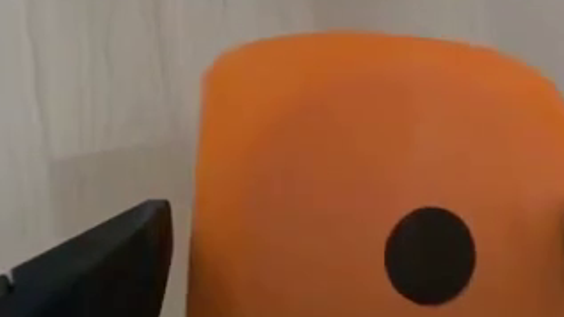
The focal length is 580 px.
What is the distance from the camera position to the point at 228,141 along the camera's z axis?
4.09 inches

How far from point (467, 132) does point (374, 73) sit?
0.020 metres

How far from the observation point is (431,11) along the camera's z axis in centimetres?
17.5

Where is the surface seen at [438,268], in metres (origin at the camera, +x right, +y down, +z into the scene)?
(0.028, 0.019, 0.102)

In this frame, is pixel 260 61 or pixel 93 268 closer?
pixel 93 268

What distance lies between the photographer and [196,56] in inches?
7.15

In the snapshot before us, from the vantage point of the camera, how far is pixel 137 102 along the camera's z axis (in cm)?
18.2

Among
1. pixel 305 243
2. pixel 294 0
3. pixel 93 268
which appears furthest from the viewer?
pixel 294 0

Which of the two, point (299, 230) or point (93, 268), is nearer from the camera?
point (93, 268)

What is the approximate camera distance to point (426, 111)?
102mm

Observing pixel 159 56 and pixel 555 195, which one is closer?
pixel 555 195

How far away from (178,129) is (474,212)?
0.342 ft

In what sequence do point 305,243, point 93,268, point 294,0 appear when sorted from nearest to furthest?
point 93,268 < point 305,243 < point 294,0

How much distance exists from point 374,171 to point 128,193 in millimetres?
101

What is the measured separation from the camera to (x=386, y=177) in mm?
101

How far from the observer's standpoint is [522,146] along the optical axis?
0.105 meters

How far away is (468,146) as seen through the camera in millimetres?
103

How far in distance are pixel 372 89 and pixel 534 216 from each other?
3.8cm

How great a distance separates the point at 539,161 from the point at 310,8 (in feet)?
0.315

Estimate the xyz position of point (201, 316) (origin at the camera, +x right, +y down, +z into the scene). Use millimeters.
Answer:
(-14, 28, 106)

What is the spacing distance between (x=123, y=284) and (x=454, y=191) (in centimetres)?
5.7

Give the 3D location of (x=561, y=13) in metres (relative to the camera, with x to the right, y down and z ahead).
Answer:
(0.087, -0.045, 0.171)

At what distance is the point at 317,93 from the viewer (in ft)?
0.335
